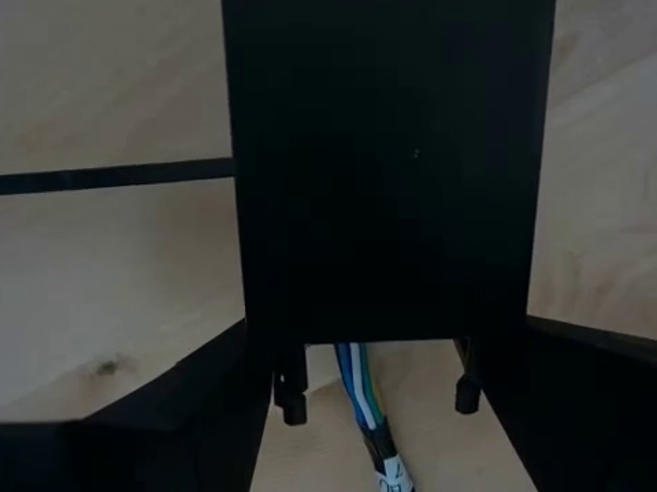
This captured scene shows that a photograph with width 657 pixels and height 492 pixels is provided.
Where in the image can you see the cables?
(360, 398)

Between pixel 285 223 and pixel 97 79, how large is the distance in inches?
2.92

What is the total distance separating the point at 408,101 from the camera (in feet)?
0.235

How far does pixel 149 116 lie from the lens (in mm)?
116

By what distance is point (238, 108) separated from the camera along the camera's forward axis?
7.0 centimetres

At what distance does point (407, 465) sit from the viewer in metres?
0.147

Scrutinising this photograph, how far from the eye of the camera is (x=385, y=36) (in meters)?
0.069

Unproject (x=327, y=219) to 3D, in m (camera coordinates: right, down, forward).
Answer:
(0.000, -0.005, 0.076)

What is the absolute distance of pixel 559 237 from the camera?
12.9 cm

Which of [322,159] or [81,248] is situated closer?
[322,159]

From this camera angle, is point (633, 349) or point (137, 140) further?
point (137, 140)

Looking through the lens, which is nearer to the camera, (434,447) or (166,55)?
(166,55)

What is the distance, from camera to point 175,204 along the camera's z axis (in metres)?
0.123

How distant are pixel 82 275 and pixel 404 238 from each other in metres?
0.097

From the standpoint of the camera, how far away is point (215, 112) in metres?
0.117

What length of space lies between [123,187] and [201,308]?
4.0 centimetres

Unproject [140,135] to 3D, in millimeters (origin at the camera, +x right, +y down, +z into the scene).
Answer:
(-50, -29, 117)

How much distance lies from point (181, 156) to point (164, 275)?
0.112ft
